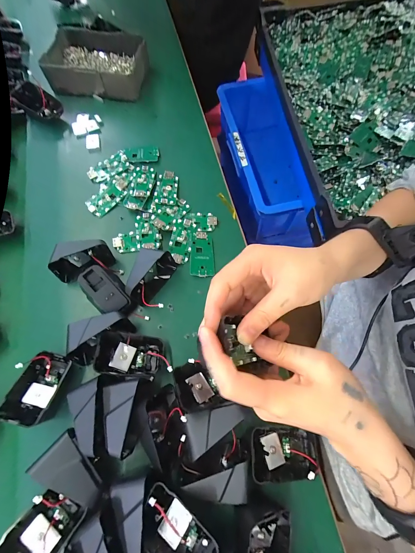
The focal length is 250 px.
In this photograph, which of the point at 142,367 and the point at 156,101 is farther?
the point at 156,101

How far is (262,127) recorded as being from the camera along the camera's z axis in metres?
0.751

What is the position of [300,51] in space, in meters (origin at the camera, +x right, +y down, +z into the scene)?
(0.205, -0.494, 0.556)

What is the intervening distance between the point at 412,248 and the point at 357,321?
0.141 m

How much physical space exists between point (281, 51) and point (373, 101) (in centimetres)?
23.2

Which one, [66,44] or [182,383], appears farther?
[66,44]

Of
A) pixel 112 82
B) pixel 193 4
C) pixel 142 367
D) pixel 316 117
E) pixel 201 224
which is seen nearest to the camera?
pixel 142 367

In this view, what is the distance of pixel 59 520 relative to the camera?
0.230 m

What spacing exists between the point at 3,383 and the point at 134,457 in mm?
173

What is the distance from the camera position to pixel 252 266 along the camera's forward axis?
20.9 centimetres

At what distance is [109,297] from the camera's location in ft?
0.964

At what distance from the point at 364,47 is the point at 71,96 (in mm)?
633

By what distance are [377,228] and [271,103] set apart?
0.587 m

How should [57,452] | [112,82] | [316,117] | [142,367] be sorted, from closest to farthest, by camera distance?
[57,452], [142,367], [112,82], [316,117]

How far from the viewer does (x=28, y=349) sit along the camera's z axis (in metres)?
0.313

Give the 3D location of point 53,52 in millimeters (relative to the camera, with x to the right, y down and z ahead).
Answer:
(-279, -405, 458)

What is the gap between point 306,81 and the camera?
530 millimetres

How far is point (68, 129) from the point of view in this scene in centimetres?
43.6

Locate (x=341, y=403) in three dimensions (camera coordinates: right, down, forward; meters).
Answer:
(0.097, 0.092, 0.183)

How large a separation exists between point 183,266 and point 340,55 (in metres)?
0.613

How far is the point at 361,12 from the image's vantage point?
1.927ft

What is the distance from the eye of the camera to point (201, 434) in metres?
0.237

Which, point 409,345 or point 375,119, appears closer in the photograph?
point 409,345
